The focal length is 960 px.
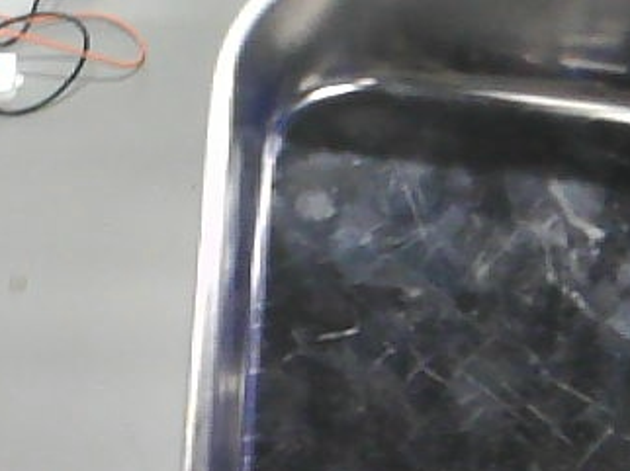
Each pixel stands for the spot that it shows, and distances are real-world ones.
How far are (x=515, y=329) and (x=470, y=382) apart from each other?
0.049ft

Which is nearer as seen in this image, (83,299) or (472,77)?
(472,77)

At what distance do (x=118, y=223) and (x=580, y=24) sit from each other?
1270 mm

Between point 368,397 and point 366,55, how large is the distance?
0.239 ft

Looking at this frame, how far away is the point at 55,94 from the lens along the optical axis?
1542 millimetres

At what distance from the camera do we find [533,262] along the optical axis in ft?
0.70

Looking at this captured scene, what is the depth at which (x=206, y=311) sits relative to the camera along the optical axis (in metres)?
0.18

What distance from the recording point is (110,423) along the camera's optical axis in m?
1.32

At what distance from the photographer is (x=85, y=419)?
1277mm

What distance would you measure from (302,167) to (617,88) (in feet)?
0.24

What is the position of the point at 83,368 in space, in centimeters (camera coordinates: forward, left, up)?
(130.0, 31.8, -18.4)

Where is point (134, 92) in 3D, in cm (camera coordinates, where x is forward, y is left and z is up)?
(164.8, 31.1, 24.7)

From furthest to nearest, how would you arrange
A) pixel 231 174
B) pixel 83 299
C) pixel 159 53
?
pixel 159 53 → pixel 83 299 → pixel 231 174

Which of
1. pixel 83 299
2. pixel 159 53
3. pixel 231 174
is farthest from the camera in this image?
pixel 159 53

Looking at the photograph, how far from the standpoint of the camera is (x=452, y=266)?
20.9cm

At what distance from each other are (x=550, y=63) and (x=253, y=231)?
7.4cm

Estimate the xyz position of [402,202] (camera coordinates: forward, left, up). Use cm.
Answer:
(20.9, -1.8, 0.7)

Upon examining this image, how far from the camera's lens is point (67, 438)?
125.9cm

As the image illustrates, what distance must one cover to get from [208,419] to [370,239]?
0.234 feet

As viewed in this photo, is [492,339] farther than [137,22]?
No

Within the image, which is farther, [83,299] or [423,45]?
[83,299]

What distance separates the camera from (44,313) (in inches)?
51.25

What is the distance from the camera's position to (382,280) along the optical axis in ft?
0.67
